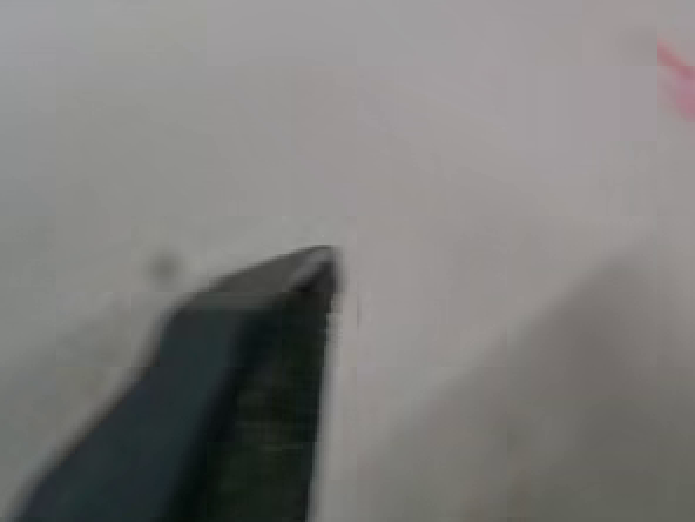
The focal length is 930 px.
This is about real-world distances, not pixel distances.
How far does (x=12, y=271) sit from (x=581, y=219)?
7.7 cm

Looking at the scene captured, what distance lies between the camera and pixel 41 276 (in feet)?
0.404

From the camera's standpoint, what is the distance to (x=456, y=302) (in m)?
0.125

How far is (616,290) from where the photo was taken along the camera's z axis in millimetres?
128

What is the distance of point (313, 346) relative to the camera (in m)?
0.086

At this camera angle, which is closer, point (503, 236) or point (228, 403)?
point (228, 403)

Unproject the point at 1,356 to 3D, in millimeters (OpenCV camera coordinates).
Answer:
(-40, 11, 117)

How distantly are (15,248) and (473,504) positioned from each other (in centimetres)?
6.6

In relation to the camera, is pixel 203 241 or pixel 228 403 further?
pixel 203 241

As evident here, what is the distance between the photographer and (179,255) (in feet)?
0.414

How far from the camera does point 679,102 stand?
0.493ft

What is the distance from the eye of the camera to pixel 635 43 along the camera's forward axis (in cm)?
15.8

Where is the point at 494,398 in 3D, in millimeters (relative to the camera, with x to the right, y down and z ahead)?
(19, 17, 118)

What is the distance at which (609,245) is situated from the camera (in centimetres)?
13.2

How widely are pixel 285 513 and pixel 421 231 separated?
0.060 meters

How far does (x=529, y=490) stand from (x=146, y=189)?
0.065 metres

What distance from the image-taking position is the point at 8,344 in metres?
0.118

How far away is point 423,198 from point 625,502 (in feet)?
0.164

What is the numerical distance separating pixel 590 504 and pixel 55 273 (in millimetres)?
72

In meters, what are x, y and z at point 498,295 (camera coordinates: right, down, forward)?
(0.021, 0.005, 0.126)
